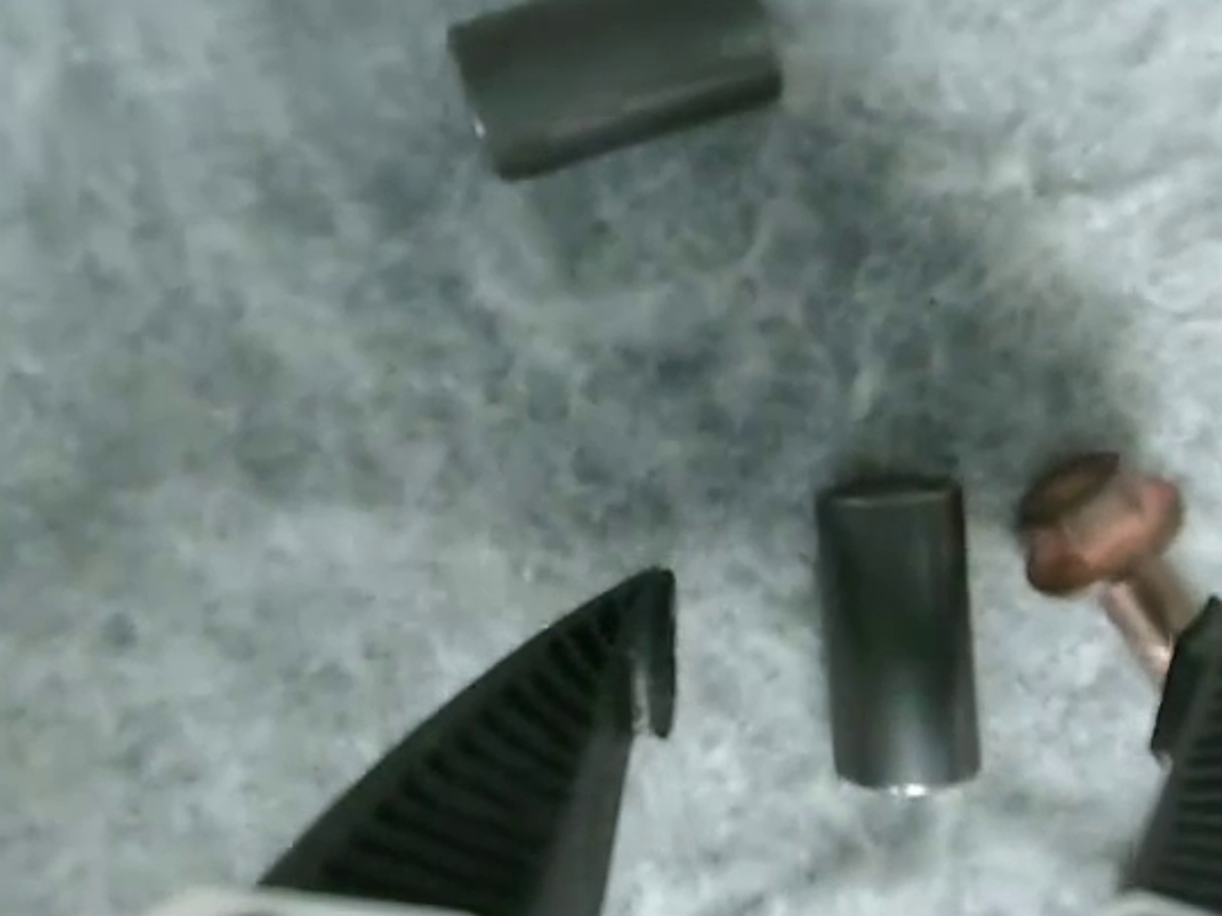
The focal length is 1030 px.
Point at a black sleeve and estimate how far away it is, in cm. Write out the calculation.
Pixel: (896, 631)
Endpoints: (822, 636), (972, 626)
Span in the image = √((972 − 822)² + (636 − 626)²) = 150 px
Actual span ≈ 1.7 cm
Distance from the camera = focal length × actual span / span in the image = 1030 × 1.7 / 150 = 11.7 cm
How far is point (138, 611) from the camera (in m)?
0.124
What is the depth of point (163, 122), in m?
0.122
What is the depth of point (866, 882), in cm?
13.3
